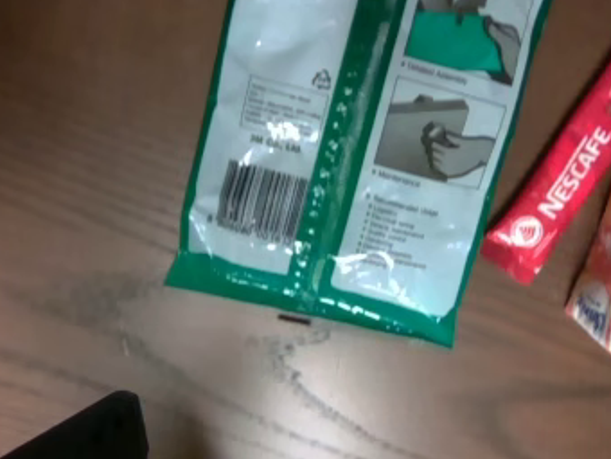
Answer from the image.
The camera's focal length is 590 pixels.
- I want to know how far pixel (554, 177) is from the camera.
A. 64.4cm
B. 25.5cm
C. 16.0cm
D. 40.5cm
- B
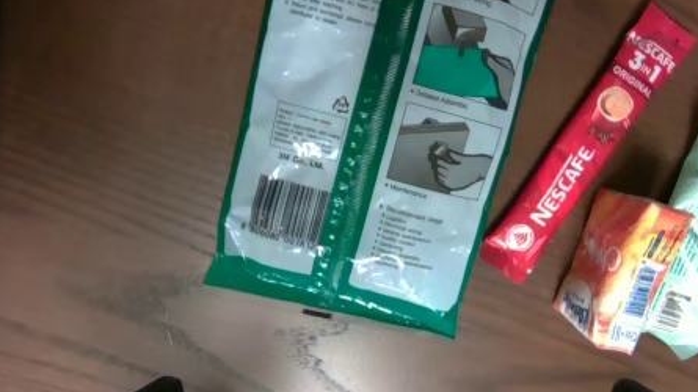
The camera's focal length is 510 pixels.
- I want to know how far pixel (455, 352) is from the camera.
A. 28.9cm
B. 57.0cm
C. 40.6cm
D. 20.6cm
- A
